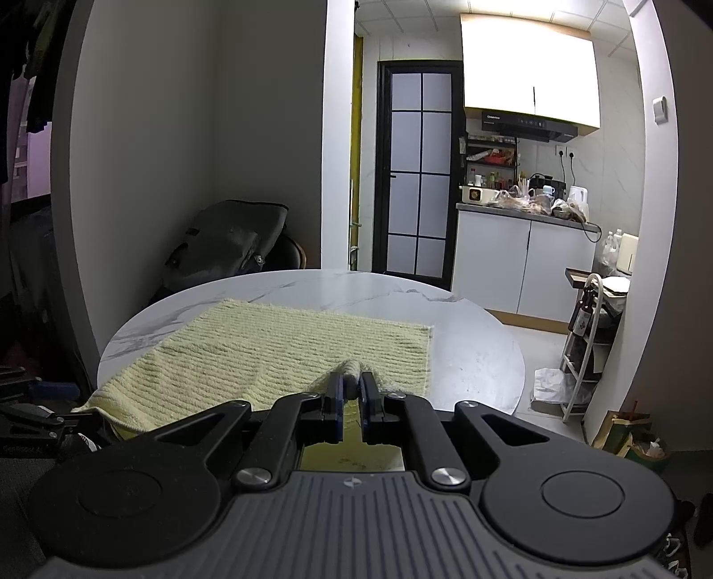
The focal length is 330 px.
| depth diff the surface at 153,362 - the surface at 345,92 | -73.3 cm |
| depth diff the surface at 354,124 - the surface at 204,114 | 143.3 cm |
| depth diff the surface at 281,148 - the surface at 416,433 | 94.6 cm |
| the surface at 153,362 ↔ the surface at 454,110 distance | 269.2 cm |
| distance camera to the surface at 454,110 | 223.1 cm |
